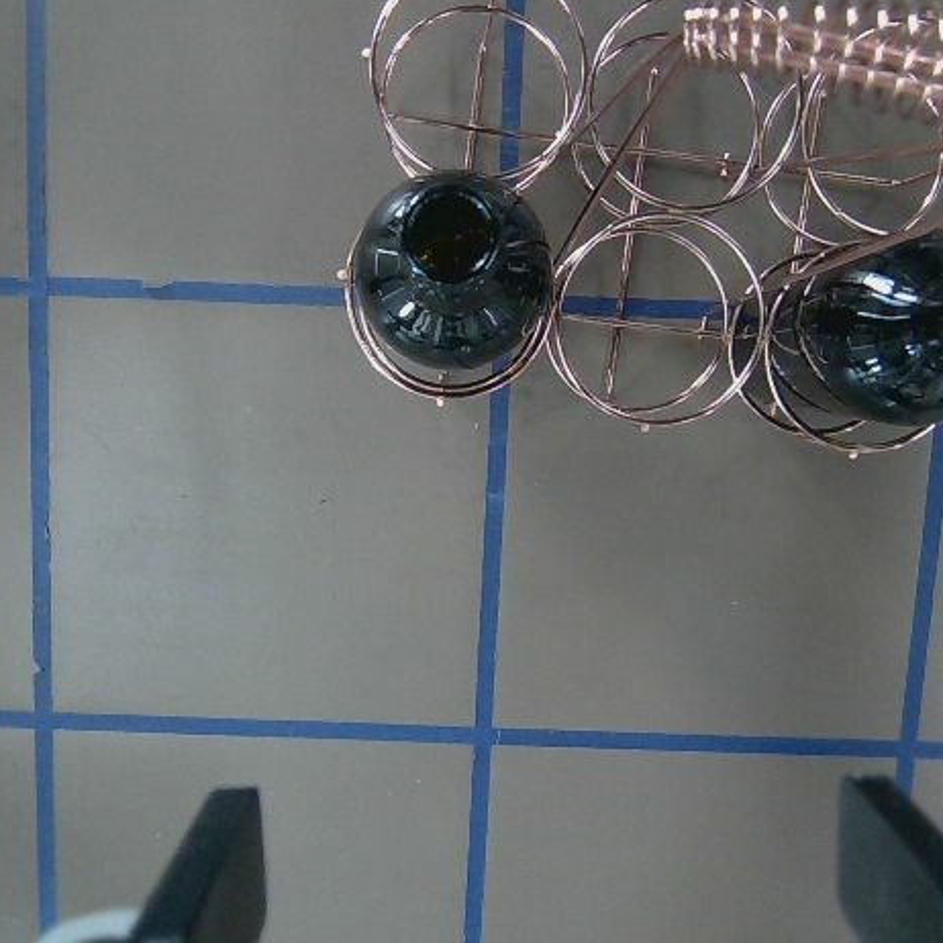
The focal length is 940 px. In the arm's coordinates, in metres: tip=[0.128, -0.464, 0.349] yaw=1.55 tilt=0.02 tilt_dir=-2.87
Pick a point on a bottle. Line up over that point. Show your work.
Bottle: pixel (450, 258)
Spot straight below the gripper: (501, 511)
Gap right in the image ≈ -0.017 m
Gap up in the image ≈ 0.103 m
Image right, in the arm's axes = (cos(yaw), sin(yaw)) = (cos(1.55), sin(1.55)) = (0.021, 1.000)
Image up, in the arm's axes = (-sin(yaw), cos(yaw)) = (-1.000, 0.021)
Move = gap right × image right + gap up × image up = -0.017 × (0.021, 1.000) + 0.103 × (-1.000, 0.021) = (-0.103, -0.015) m
New position = tip + move = (0.128, -0.464) + (-0.103, -0.015) = (0.025, -0.479) m
Distance to move = √((-0.103)² + (-0.015)²) = 0.104 m
Already lined up (within 0.02 m)? 0.104 ≥ 0.02, so no
